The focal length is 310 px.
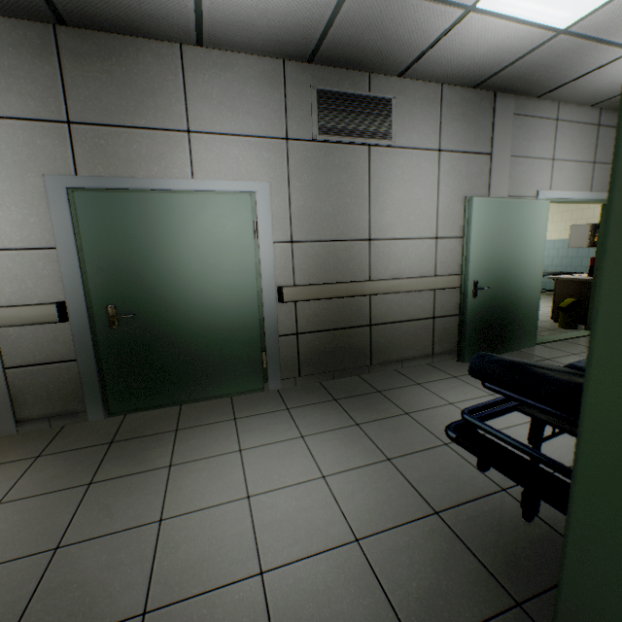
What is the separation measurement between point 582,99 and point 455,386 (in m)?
4.07

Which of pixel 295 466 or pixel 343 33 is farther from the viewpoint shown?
pixel 343 33

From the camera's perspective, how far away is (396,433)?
8.36ft

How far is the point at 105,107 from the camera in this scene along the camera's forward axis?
2607 mm

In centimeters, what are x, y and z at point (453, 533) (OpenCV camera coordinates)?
(75, 117, 164)

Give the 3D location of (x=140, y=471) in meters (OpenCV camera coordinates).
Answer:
(-1.21, 1.14, 2.21)

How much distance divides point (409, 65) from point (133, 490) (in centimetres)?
438

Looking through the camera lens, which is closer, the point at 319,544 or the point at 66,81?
the point at 319,544

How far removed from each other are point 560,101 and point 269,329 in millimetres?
4743

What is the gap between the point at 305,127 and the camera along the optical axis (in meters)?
3.13

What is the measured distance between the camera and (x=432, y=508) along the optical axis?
180cm

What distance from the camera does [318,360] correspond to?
3600mm

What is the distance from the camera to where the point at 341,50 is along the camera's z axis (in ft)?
9.31

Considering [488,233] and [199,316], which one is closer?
[199,316]

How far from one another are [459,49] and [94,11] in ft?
9.96

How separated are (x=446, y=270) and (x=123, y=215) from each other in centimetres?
361

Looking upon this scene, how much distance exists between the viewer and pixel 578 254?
8305 mm

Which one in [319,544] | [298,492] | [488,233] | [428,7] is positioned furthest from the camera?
[488,233]

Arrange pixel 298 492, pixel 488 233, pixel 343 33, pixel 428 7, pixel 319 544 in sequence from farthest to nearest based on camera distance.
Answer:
pixel 488 233
pixel 343 33
pixel 428 7
pixel 298 492
pixel 319 544

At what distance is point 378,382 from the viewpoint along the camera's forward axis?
3557 millimetres

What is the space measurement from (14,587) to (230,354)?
2066 millimetres

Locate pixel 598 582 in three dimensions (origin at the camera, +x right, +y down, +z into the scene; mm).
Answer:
(385, 364, 417)

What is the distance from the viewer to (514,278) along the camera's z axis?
4109mm
